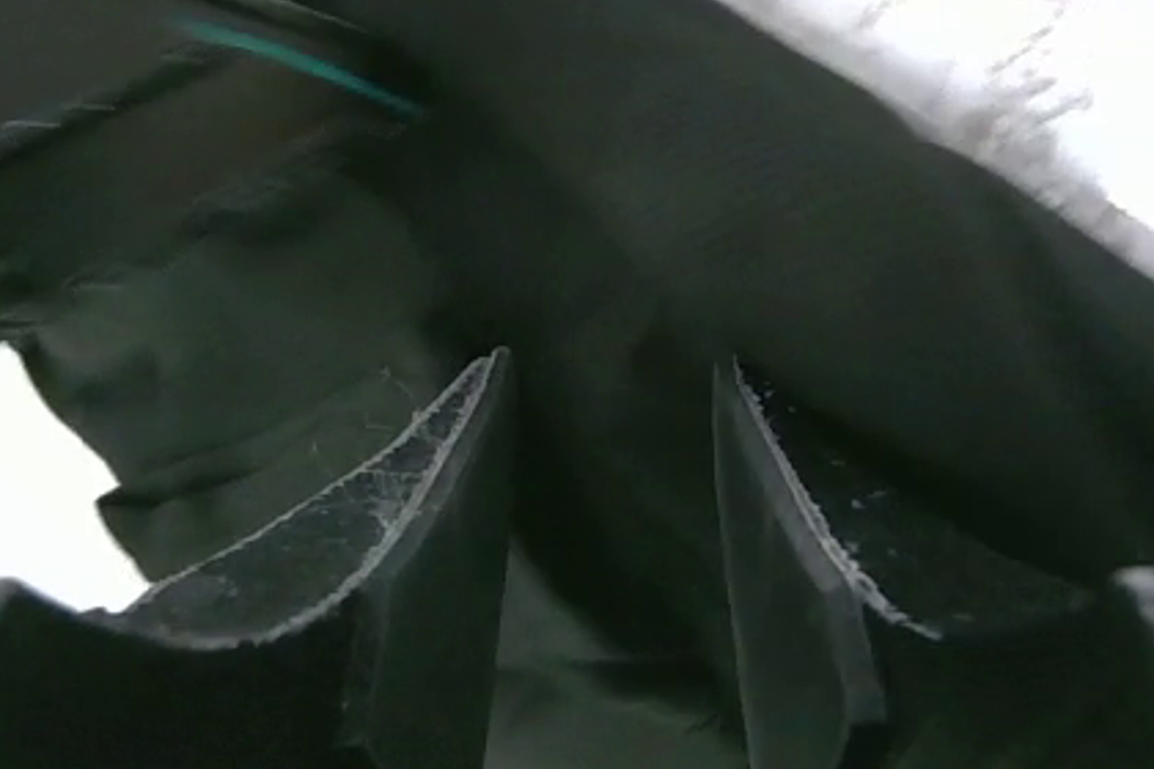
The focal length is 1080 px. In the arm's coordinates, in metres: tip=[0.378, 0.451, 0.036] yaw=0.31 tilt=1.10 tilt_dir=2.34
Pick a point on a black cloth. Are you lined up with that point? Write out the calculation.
Black cloth: at (641, 190)
Going straight down, the gripper lands at: (666, 378)
Error right in the picture ~ -0.001 m
Error up in the picture ~ 0.028 m
Picture right, in the arm's axes = (cos(yaw), sin(yaw)) = (cos(0.31), sin(0.31)) = (0.952, 0.305)
Picture up, in the arm's axes = (-sin(yaw), cos(yaw)) = (-0.305, 0.952)
Move = error right * picture right + error up * picture up = -0.001 * (0.952, 0.305) + 0.028 * (-0.305, 0.952) = (-0.009, 0.026) m
Target = tip + move = (0.378, 0.451) + (-0.009, 0.026) = (0.369, 0.477) m
Length of the move = sqrt((-0.009)**2 + 0.026**2) = 0.028 m
Lined up (within 0.02 m)? 0.028 >= 0.02, so no
